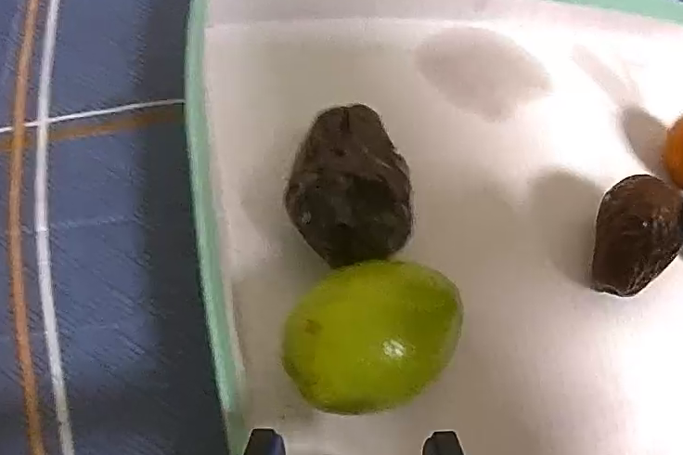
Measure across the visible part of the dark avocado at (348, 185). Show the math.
Real size ~ 3.5 cm
Edge pixels: (284, 197), (408, 174)
Size in the image = sqrt((408 - 284)**2 + (197 - 174)**2) = 126 px
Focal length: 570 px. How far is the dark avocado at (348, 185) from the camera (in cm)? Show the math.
Distance = focal length * real size / size in the image = 570 * 3.5 / 126 = 15.8 cm
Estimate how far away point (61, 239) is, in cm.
16.3
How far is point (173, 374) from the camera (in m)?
0.158
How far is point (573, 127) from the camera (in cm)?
21.2
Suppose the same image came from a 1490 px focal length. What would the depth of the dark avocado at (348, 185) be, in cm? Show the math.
Distance = focal length * real size / size in the image = 1490 * 3.5 / 126 = 41.4 cm
